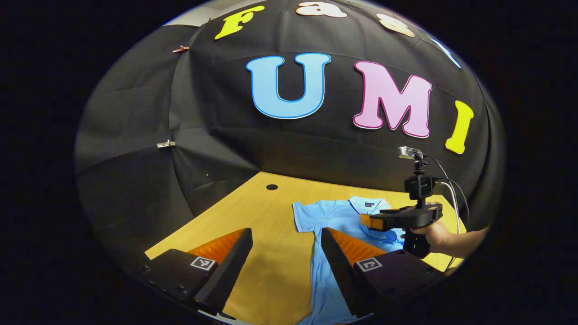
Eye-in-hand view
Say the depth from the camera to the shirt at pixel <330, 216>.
46.3 cm
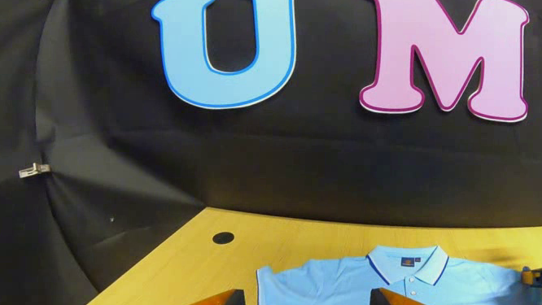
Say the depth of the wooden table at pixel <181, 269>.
47.0 cm
